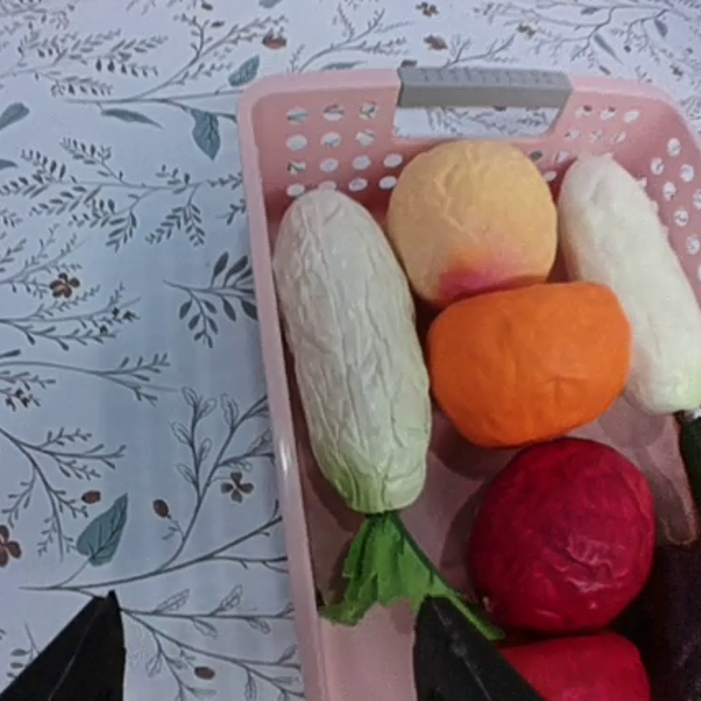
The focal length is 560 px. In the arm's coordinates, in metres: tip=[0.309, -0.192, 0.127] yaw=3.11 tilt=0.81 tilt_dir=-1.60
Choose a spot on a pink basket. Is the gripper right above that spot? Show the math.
Pink basket: at (314, 130)
Spot straight below the gripper: (270, 581)
Offset right in the picture ~ 0.019 m
Offset up in the picture ~ 0.173 m
Picture right, in the arm's axes = (cos(yaw), sin(yaw)) = (cos(3.11), sin(3.11)) = (-1.000, 0.032)
Picture up, in the arm's axes = (-sin(yaw), cos(yaw)) = (-0.032, -1.000)
Move = offset right * picture right + offset up * picture up = 0.019 * (-1.000, 0.032) + 0.173 * (-0.032, -1.000) = (-0.025, -0.172) m
Goal = tip + move = (0.309, -0.192) + (-0.025, -0.172) = (0.284, -0.364) m
Length of the move = sqrt((-0.025)**2 + (-0.172)**2) = 0.174 m
Lined up (within 0.02 m)? 0.174 >= 0.02, so no
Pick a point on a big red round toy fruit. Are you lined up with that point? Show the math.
Big red round toy fruit: at (562, 540)
Spot straight below the gripper: (270, 581)
Offset right in the picture ~ 0.092 m
Offset up in the picture ~ 0.011 m
Picture right, in the arm's axes = (cos(yaw), sin(yaw)) = (cos(3.11), sin(3.11)) = (-1.000, 0.032)
Picture up, in the arm's axes = (-sin(yaw), cos(yaw)) = (-0.032, -1.000)
Move = offset right * picture right + offset up * picture up = 0.092 * (-1.000, 0.032) + 0.011 * (-0.032, -1.000) = (-0.092, -0.008) m
Goal = tip + move = (0.309, -0.192) + (-0.092, -0.008) = (0.217, -0.200) m
Length of the move = sqrt((-0.092)**2 + (-0.008)**2) = 0.092 m
Lined up (within 0.02 m)? 0.092 >= 0.02, so no
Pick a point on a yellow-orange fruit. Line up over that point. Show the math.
Yellow-orange fruit: at (529, 363)
Spot straight below the gripper: (270, 581)
Offset right in the picture ~ 0.086 m
Offset up in the picture ~ 0.070 m
Picture right, in the arm's axes = (cos(yaw), sin(yaw)) = (cos(3.11), sin(3.11)) = (-1.000, 0.032)
Picture up, in the arm's axes = (-sin(yaw), cos(yaw)) = (-0.032, -1.000)
Move = offset right * picture right + offset up * picture up = 0.086 * (-1.000, 0.032) + 0.070 * (-0.032, -1.000) = (-0.088, -0.067) m
Goal = tip + move = (0.309, -0.192) + (-0.088, -0.067) = (0.221, -0.259) m
Length of the move = sqrt((-0.088)**2 + (-0.067)**2) = 0.111 m
Lined up to begin with (within 0.02 m)? 0.111 >= 0.02, so no
